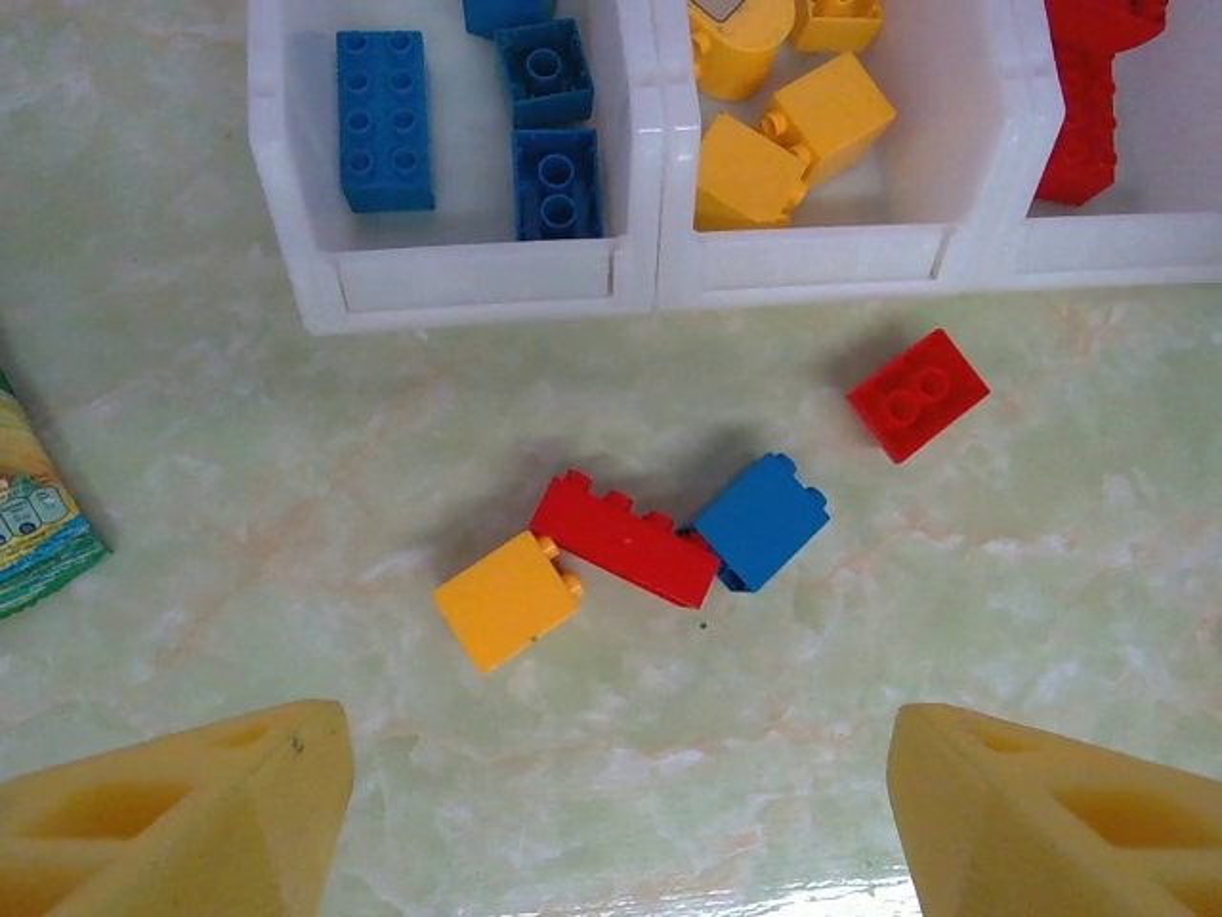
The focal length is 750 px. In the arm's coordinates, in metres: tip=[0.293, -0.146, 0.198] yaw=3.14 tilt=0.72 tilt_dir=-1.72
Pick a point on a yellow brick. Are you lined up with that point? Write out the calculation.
Yellow brick: pixel (508, 598)
Spot straight below the gripper: (556, 639)
Gap right in the image ≈ -0.017 m
Gap up in the image ≈ 0.014 m
Image right, in the arm's axes = (cos(yaw), sin(yaw)) = (cos(3.14), sin(3.14)) = (-1.000, 0.002)
Image up, in the arm's axes = (-sin(yaw), cos(yaw)) = (-0.002, -1.000)
Move = gap right × image right + gap up × image up = -0.017 × (-1.000, 0.002) + 0.014 × (-0.002, -1.000) = (0.017, -0.014) m
Goal = tip + move = (0.293, -0.146) + (0.017, -0.014) = (0.310, -0.160) m
Distance to move = √(0.017² + (-0.014)²) = 0.022 m
Lined up (within 0.02 m)? 0.022 ≥ 0.02, so no
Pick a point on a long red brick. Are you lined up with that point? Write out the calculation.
Long red brick: pixel (625, 537)
Spot straight below the gripper: (556, 639)
Gap right in the image ≈ 0.021 m
Gap up in the image ≈ 0.034 m
Image right, in the arm's axes = (cos(yaw), sin(yaw)) = (cos(3.14), sin(3.14)) = (-1.000, 0.002)
Image up, in the arm's axes = (-sin(yaw), cos(yaw)) = (-0.002, -1.000)
Move = gap right × image right + gap up × image up = 0.021 × (-1.000, 0.002) + 0.034 × (-0.002, -1.000) = (-0.021, -0.034) m
Goal = tip + move = (0.293, -0.146) + (-0.021, -0.034) = (0.272, -0.180) m
Distance to move = √((-0.021)² + (-0.034)²) = 0.040 m
Lined up (within 0.02 m)? 0.040 ≥ 0.02, so no
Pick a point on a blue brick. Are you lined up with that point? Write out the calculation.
Blue brick: pixel (758, 518)
Spot straight below the gripper: (556, 639)
Gap right in the image ≈ 0.067 m
Gap up in the image ≈ 0.042 m
Image right, in the arm's axes = (cos(yaw), sin(yaw)) = (cos(3.14), sin(3.14)) = (-1.000, 0.002)
Image up, in the arm's axes = (-sin(yaw), cos(yaw)) = (-0.002, -1.000)
Move = gap right × image right + gap up × image up = 0.067 × (-1.000, 0.002) + 0.042 × (-0.002, -1.000) = (-0.067, -0.042) m
Goal = tip + move = (0.293, -0.146) + (-0.067, -0.042) = (0.226, -0.188) m
Distance to move = √((-0.067)² + (-0.042)²) = 0.079 m
Lined up (within 0.02 m)? 0.079 ≥ 0.02, so no
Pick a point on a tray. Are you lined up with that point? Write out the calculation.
Tray: pixel (478, 287)
Spot straight below the gripper: (556, 639)
Gap right in the image ≈ -0.031 m
Gap up in the image ≈ 0.117 m
Image right, in the arm's axes = (cos(yaw), sin(yaw)) = (cos(3.14), sin(3.14)) = (-1.000, 0.002)
Image up, in the arm's axes = (-sin(yaw), cos(yaw)) = (-0.002, -1.000)
Move = gap right × image right + gap up × image up = -0.031 × (-1.000, 0.002) + 0.117 × (-0.002, -1.000) = (0.031, -0.117) m
Goal = tip + move = (0.293, -0.146) + (0.031, -0.117) = (0.324, -0.263) m
Distance to move = √(0.031² + (-0.117)²) = 0.121 m
Lined up (within 0.02 m)? 0.121 ≥ 0.02, so no
